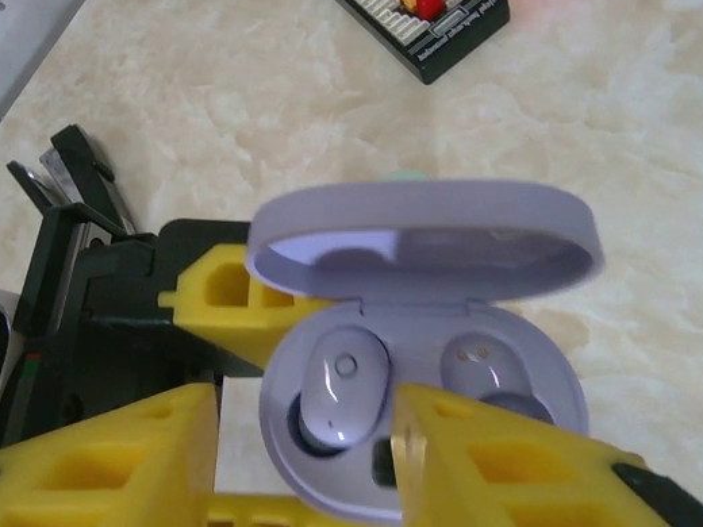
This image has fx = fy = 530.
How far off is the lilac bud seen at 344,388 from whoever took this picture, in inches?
Approximately 3.8 inches
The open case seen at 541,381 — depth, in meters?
Approximately 0.094 meters
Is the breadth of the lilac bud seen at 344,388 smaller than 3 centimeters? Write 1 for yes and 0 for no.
1
